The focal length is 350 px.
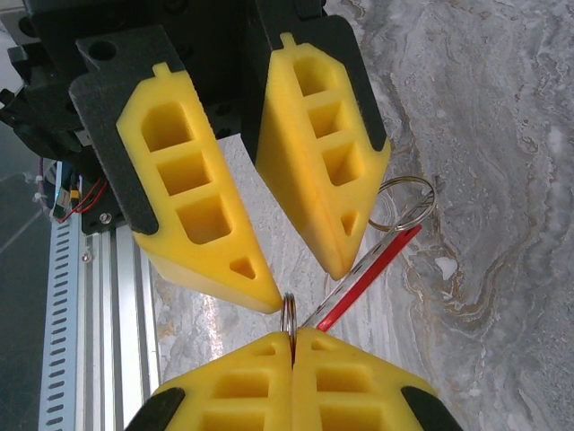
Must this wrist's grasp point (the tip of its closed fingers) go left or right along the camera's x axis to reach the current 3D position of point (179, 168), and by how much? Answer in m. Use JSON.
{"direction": "left", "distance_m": 0.027}

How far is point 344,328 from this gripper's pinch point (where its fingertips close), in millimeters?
241

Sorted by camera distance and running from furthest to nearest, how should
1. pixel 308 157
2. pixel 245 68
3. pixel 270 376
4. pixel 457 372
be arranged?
pixel 457 372 → pixel 245 68 → pixel 308 157 → pixel 270 376

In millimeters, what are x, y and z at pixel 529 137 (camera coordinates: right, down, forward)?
(251, -81, 361)

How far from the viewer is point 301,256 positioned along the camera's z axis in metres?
0.36

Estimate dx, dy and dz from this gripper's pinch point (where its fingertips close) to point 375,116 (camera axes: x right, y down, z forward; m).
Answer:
(0.023, -0.063, 0.004)

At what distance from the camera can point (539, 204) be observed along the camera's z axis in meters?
0.33

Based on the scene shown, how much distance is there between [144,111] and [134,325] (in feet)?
1.12

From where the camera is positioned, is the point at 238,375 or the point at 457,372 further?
the point at 457,372

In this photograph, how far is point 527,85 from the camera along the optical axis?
0.39 m

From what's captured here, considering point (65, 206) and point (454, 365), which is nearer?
point (454, 365)

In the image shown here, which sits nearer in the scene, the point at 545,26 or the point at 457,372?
the point at 457,372

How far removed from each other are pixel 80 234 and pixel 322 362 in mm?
442

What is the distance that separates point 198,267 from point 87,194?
1.395ft

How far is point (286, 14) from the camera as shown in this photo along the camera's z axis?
0.09 meters

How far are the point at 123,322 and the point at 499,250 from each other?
38.0 cm

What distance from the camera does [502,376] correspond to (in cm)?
27.9

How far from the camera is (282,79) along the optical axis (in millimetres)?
90

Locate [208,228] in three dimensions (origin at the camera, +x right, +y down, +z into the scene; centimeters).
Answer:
(-2.1, 0.3, 9.2)

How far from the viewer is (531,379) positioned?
275 mm

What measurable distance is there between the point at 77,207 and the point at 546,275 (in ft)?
1.67

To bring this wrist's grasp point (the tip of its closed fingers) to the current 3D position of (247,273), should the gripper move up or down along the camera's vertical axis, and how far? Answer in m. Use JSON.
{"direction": "up", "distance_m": 0.021}

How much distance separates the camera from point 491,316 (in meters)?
0.30

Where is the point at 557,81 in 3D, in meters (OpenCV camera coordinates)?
(0.297, -0.148, 0.382)

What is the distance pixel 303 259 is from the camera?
355mm

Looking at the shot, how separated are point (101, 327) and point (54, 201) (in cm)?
19.7

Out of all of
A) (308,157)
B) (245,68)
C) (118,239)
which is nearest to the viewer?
(308,157)
